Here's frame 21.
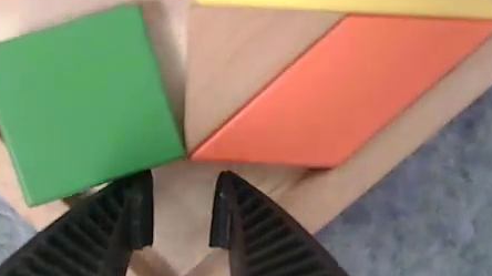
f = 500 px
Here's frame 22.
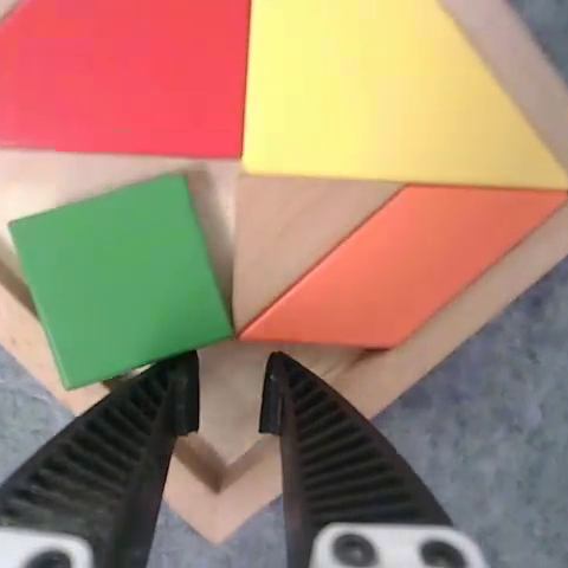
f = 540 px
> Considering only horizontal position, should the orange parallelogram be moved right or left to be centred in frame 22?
left
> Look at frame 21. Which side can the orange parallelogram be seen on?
right
